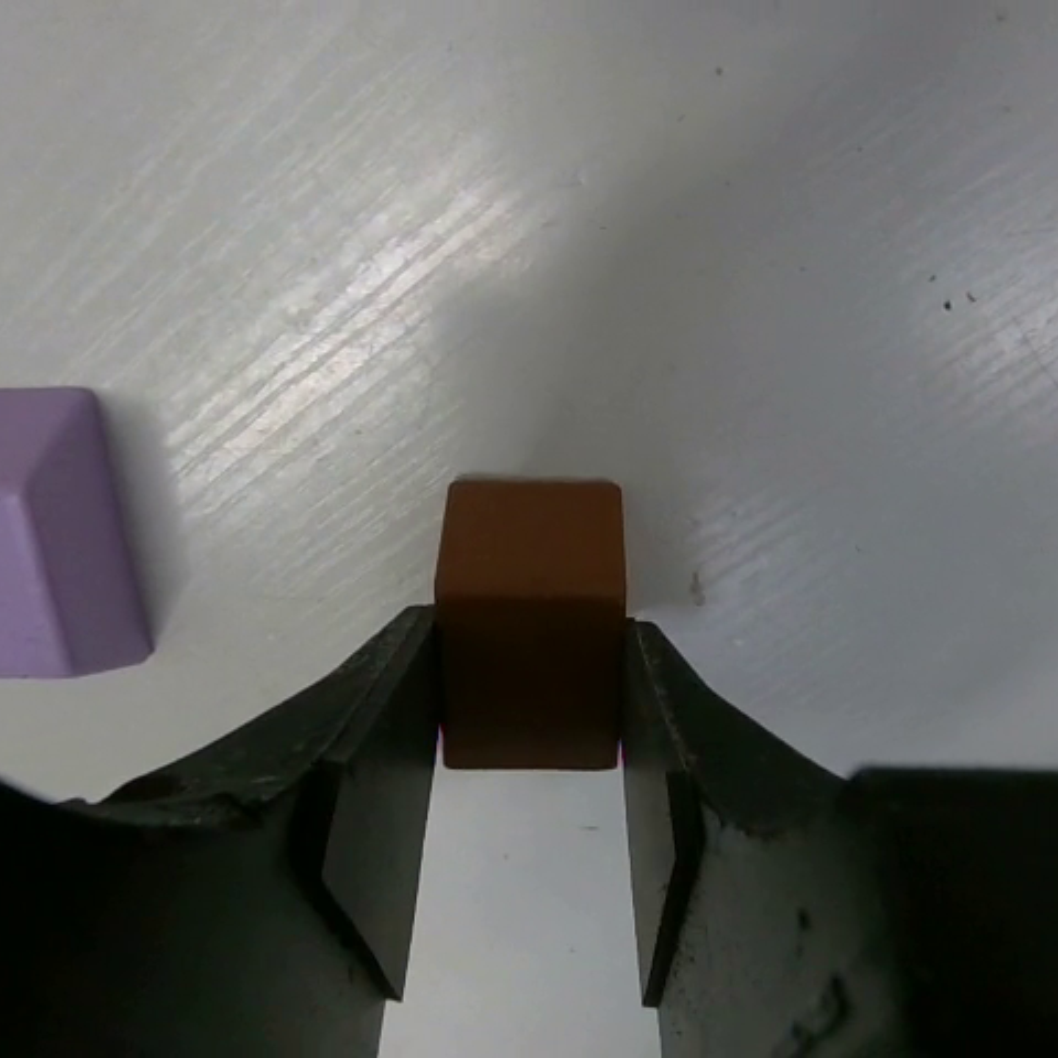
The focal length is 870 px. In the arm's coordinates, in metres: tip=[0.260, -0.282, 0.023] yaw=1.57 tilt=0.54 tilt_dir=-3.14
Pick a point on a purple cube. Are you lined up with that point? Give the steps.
Purple cube: at (5, 530)
Where the gripper would land: (528, 633)
Offset right in the picture ≈ -0.079 m
Offset up in the picture ≈ 0.023 m
Picture right, in the arm's axes = (cos(yaw), sin(yaw)) = (cos(1.57), sin(1.57)) = (0.001, 1.000)
Picture up, in the arm's axes = (-sin(yaw), cos(yaw)) = (-1.000, 0.001)
Move = offset right × picture right + offset up × picture up = -0.079 × (0.001, 1.000) + 0.023 × (-1.000, 0.001) = (-0.023, -0.079) m
Goal = tip + move = (0.260, -0.282) + (-0.023, -0.079) = (0.237, -0.361) m
Length of the move = √((-0.023)² + (-0.079)²) = 0.082 m
Lined up (within 0.02 m)? 0.082 ≥ 0.02, so no
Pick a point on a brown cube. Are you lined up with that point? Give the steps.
Brown cube: at (534, 560)
Where the gripper would land: (528, 633)
Offset right in the picture ≈ 0.002 m
Offset up in the picture ≈ 0.017 m
Picture right, in the arm's axes = (cos(yaw), sin(yaw)) = (cos(1.57), sin(1.57)) = (0.001, 1.000)
Picture up, in the arm's axes = (-sin(yaw), cos(yaw)) = (-1.000, 0.001)
Move = offset right × picture right + offset up × picture up = 0.002 × (0.001, 1.000) + 0.017 × (-1.000, 0.001) = (-0.017, 0.002) m
Goal = tip + move = (0.260, -0.282) + (-0.017, 0.002) = (0.243, -0.280) m
Length of the move = √((-0.017)² + 0.002²) = 0.017 m
Lined up (within 0.02 m)? 0.017 < 0.02, so yes
